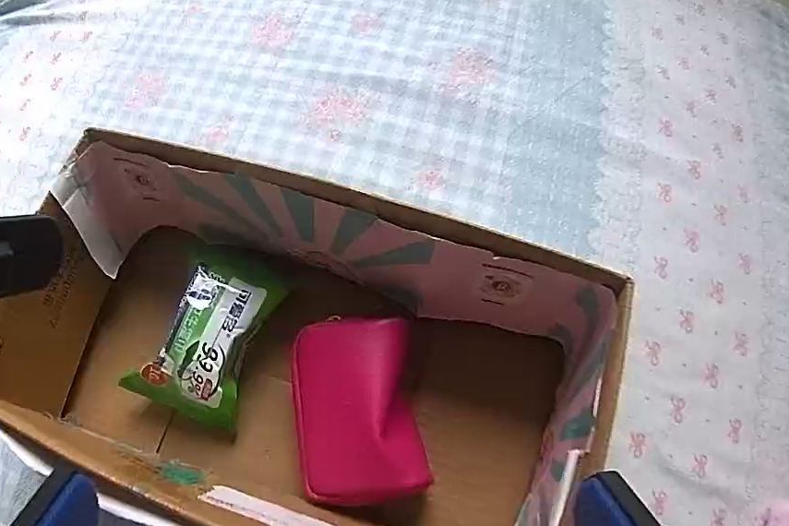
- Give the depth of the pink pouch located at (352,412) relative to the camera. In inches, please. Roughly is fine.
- about 11in
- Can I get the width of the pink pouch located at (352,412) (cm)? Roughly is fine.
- about 6cm
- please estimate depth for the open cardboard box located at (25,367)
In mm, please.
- about 302mm
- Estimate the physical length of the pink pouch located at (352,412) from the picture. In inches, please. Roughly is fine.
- about 4in
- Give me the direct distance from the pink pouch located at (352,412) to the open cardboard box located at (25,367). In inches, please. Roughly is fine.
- about 8in
